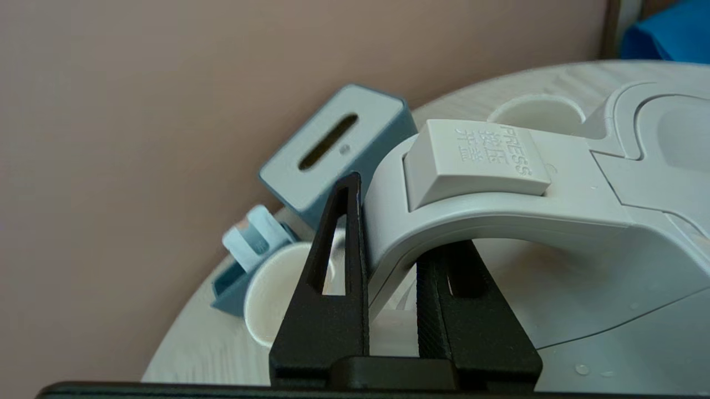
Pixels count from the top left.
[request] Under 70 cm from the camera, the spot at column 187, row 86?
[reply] yes
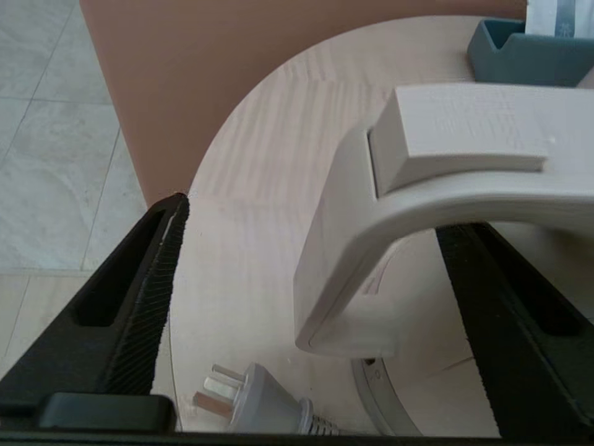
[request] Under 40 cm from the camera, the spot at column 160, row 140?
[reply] no
